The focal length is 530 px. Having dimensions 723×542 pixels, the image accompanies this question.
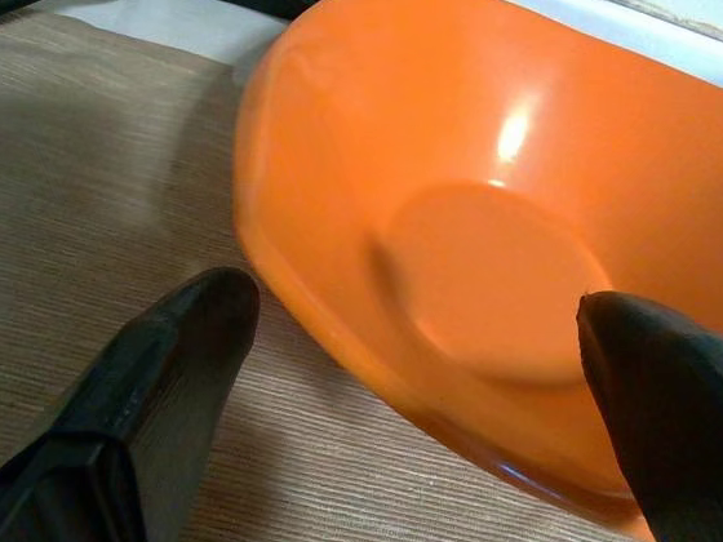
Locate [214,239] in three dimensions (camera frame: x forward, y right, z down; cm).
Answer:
(17.1, -4.9, -1.0)

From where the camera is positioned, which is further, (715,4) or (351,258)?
(715,4)

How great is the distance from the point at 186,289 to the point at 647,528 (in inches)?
3.36

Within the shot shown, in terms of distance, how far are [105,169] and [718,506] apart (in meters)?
0.19

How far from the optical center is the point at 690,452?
7.0 cm

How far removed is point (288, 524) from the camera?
126 millimetres

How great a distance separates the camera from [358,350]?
0.308 feet

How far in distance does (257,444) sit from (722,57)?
15.05 inches

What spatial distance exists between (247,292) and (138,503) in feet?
0.15

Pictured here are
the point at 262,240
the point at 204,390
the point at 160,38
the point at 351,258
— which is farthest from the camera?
the point at 160,38

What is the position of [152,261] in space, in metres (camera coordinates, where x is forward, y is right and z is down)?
(0.160, -0.064, -0.003)

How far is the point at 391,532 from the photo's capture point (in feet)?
0.43

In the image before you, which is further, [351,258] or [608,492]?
[351,258]

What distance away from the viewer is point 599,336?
92mm

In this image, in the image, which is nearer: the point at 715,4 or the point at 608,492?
the point at 608,492

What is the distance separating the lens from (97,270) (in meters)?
0.15

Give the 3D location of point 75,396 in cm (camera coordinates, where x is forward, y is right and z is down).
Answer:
(6.2, -3.4, 1.5)

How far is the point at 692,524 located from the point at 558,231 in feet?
0.51

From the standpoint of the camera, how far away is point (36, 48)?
205mm

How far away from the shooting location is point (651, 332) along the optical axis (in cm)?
8.0

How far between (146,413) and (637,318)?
0.07 meters

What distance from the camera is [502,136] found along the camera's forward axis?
21.3 centimetres

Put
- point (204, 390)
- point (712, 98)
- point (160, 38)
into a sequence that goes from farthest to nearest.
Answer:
point (160, 38) → point (712, 98) → point (204, 390)
